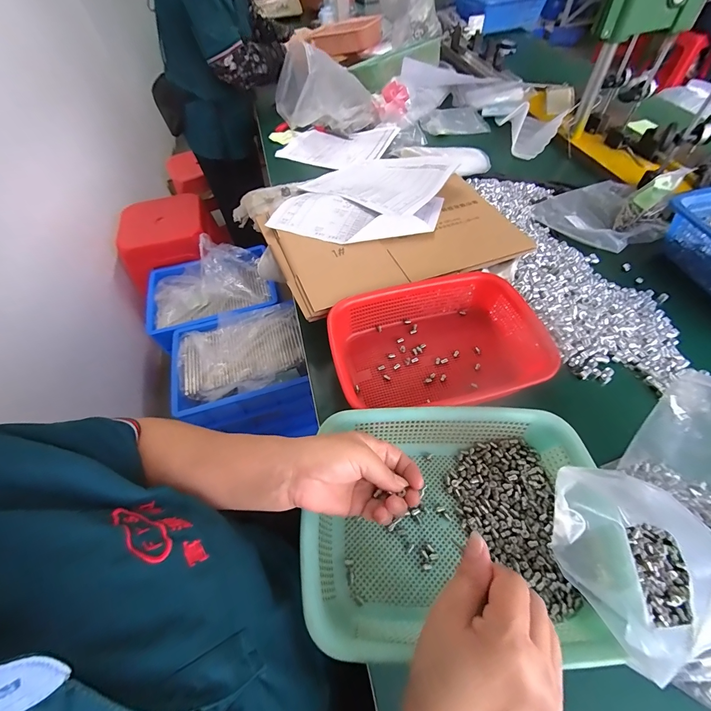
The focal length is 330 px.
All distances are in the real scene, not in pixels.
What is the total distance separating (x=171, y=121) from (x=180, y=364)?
2.432 ft

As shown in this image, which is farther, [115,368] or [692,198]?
[115,368]

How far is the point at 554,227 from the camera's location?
25.34 inches

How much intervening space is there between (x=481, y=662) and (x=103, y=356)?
1.468 metres

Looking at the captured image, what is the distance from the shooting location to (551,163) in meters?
0.826

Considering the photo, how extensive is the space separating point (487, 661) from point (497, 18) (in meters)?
1.865

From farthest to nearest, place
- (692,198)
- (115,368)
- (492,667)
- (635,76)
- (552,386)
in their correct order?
(115,368) > (635,76) > (692,198) > (552,386) > (492,667)

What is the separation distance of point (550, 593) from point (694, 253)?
0.611 meters

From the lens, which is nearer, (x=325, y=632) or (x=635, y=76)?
(x=325, y=632)

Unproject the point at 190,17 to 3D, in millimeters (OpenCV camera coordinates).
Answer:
(-403, -824, 803)

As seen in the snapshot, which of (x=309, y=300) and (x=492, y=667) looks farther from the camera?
(x=309, y=300)

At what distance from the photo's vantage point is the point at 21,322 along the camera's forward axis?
1.025 metres

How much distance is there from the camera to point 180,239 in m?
1.151

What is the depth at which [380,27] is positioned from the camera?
1.192 m

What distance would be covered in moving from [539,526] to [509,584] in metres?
0.163

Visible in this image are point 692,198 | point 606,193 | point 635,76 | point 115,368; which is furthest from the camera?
point 115,368

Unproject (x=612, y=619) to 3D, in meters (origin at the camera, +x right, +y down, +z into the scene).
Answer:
(0.202, 0.208, 0.259)

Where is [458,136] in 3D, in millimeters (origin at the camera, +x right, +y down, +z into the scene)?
(281, -596, 899)

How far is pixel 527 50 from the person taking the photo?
128.5 centimetres

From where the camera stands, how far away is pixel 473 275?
51.8 cm

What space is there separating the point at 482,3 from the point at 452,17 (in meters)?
0.110

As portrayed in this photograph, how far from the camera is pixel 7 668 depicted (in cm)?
11.3

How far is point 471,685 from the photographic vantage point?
0.645ft
